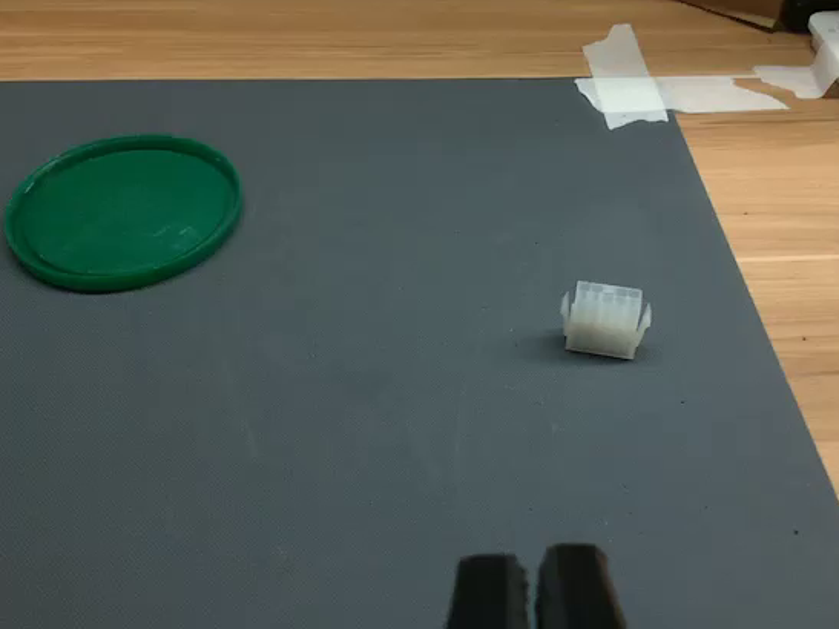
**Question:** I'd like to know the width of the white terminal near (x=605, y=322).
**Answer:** 3.0cm

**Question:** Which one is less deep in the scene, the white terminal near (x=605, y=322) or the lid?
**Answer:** the white terminal

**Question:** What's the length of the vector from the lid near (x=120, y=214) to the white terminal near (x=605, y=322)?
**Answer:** 19.5cm

